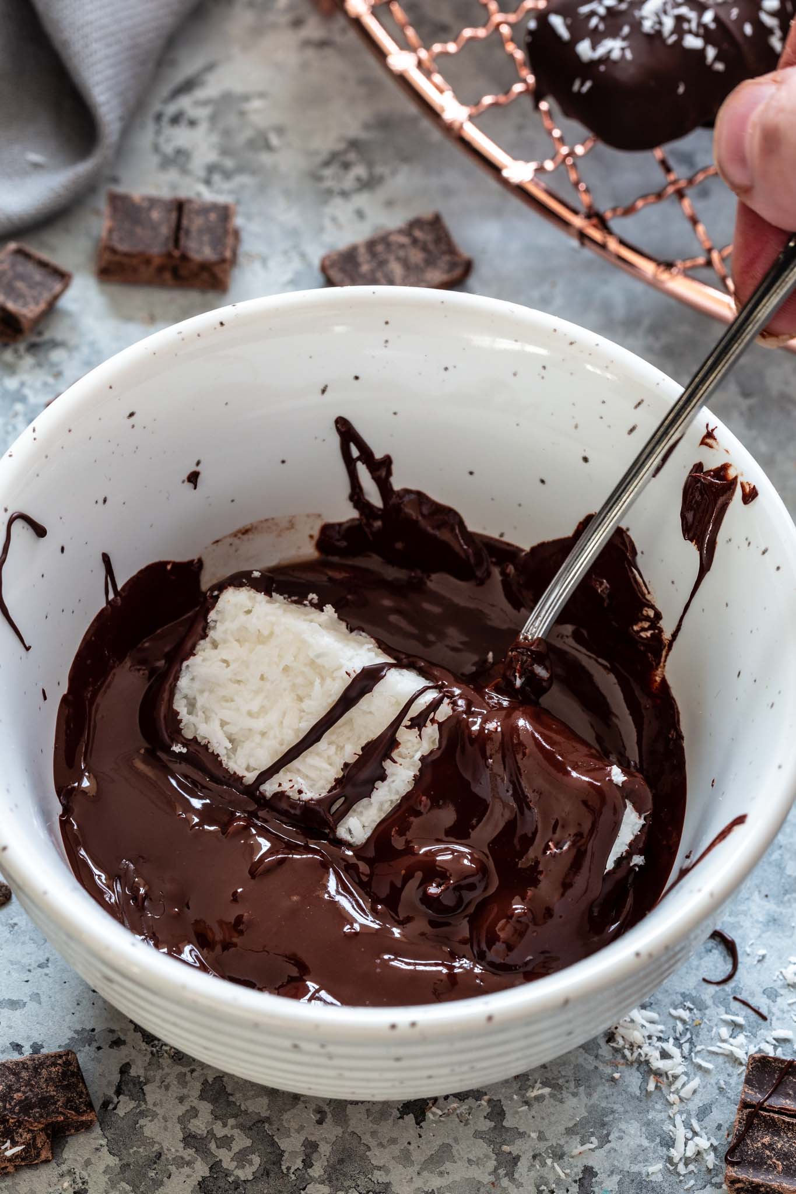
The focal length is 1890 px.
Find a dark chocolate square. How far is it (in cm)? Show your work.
Position in the image: (401, 258)
Edge pixels: (321, 267), (460, 251)
Span in pixels = √((460 - 321)² + (267 - 251)²) = 140 px
Real span ≈ 3.3 cm
Depth = focal length · real span / span in pixels = 1890 · 3.3 / 140 = 44.5 cm
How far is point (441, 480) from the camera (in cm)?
36.1
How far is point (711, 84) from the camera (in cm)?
40.9
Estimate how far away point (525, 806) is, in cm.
31.8
